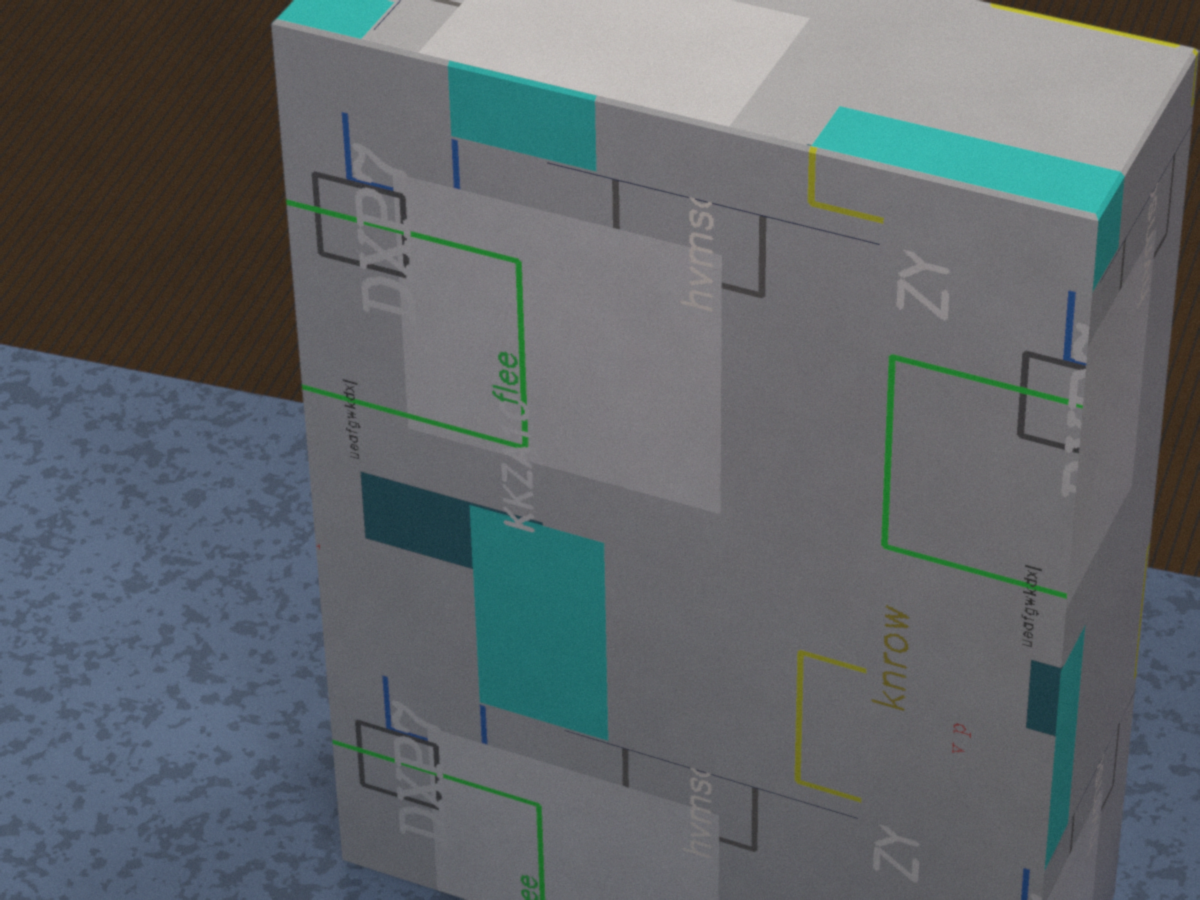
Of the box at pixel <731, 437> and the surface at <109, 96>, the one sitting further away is the surface at <109, 96>.
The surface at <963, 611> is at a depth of 71 cm.
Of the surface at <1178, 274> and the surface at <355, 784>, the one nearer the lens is the surface at <355, 784>.
